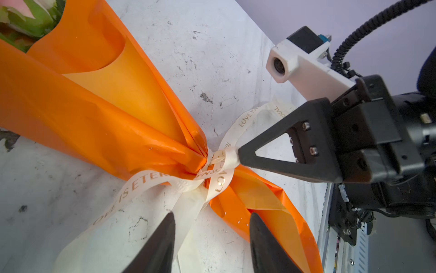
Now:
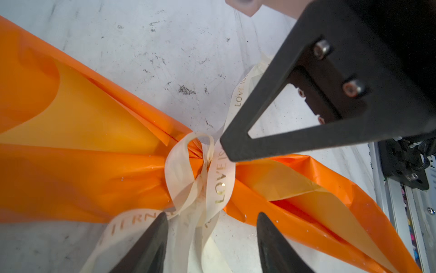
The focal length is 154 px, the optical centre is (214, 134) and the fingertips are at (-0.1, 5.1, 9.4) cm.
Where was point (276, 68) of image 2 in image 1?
[282, 124]
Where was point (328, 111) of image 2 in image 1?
[301, 157]
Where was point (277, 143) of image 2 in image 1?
[270, 163]
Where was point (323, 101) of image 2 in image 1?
[300, 151]
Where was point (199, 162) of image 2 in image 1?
[204, 160]
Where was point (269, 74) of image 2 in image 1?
[278, 125]
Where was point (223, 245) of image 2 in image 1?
[199, 229]
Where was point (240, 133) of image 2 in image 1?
[252, 150]
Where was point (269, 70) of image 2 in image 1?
[278, 123]
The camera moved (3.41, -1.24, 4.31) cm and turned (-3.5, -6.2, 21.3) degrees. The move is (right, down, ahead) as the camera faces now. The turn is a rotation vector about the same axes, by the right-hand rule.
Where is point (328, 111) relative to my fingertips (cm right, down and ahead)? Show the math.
Match in image 1: (301, 157)
Lens distortion: small
With the camera's turn undone = (301, 157) rotated by (3.5, 6.2, -21.3) degrees = (325, 110)
Shift in x = 325 − 328 = -3 px, too small to triangulate
Estimated depth ≈ 8.4 cm
Right of the camera = (x − centre x) × depth ÷ focal length = (328 − 214) × 8.4 ÷ 154 = 6.2 cm
Down from the camera = (y − centre y) × depth ÷ focal length = (111 − 134) × 8.4 ÷ 154 = -1.3 cm
From the fingertips = (right, down, depth) − fingertips = (6.2, -1.3, 8.4) − (-0.1, 5.1, 9.4) = (6.3, -6.4, -1.0) cm
Would the fingertips close on that exact spot? no
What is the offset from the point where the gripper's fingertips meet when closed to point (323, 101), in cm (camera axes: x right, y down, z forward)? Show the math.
Match in image 1: (300, 151)
Lens distortion: small
With the camera's turn undone = (300, 151) rotated by (3.5, 6.2, -21.3) degrees = (322, 105)
Shift in y = 105 − 101 = 4 px, too small to triangulate
Estimated depth ≈ 8.4 cm
Right of the camera = (x − centre x) × depth ÷ focal length = (323 − 214) × 8.4 ÷ 154 = 5.9 cm
Down from the camera = (y − centre y) × depth ÷ focal length = (101 − 134) × 8.4 ÷ 154 = -1.8 cm
From the fingertips = (right, down, depth) − fingertips = (5.9, -1.8, 8.4) − (-0.1, 5.1, 9.4) = (6.0, -6.9, -1.0) cm
Would the fingertips close on that exact spot? no
